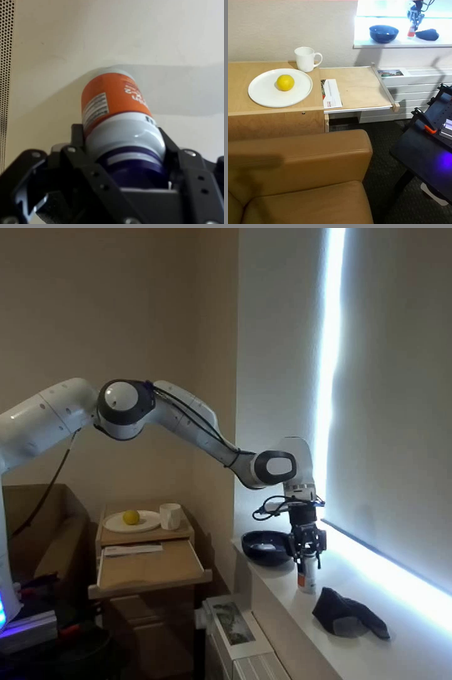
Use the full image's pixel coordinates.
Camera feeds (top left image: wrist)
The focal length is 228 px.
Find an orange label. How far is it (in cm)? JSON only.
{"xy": [120, 93], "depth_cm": 16.2}
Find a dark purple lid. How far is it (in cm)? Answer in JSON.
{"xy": [139, 169], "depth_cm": 11.7}
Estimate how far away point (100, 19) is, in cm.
17.5
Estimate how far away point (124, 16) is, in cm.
17.3
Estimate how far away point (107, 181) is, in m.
0.092
